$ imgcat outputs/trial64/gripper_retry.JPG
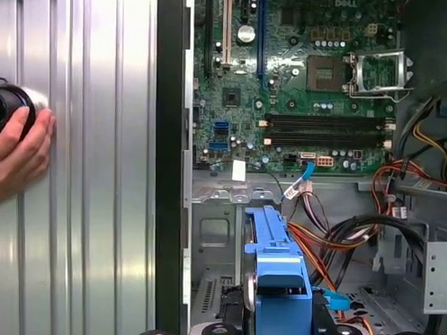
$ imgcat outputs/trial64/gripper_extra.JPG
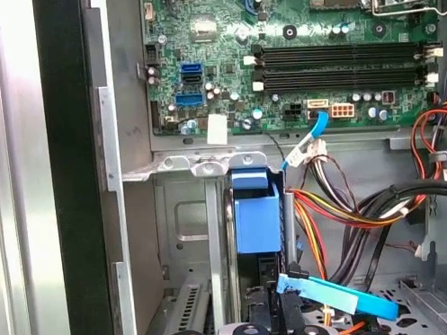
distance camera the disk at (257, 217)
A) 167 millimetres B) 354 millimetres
A
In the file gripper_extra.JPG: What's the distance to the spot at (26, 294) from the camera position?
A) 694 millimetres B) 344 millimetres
B
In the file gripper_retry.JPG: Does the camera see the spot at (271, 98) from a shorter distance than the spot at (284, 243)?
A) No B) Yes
A
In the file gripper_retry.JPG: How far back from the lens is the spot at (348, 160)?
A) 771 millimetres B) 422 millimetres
B
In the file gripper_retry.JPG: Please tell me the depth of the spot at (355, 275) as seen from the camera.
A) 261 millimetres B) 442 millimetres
B
